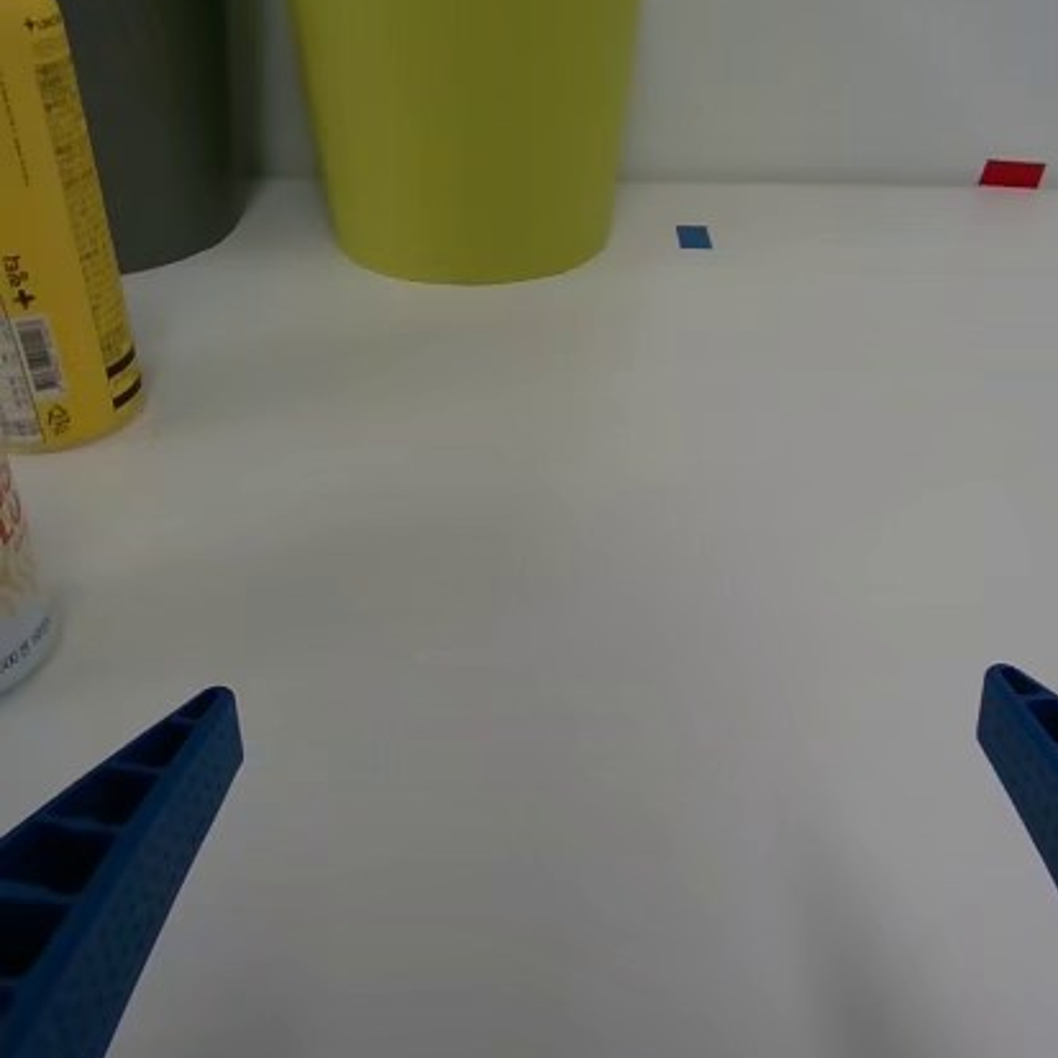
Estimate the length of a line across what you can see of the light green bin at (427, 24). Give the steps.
Real span ≈ 16.6 cm
Opposite edges: (294, 15), (634, 39)
Span in the image = √((634 − 294)² + (39 − 15)²) = 341 px
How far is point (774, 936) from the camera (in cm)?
22.6
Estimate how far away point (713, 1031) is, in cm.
20.8
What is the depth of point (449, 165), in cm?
48.7
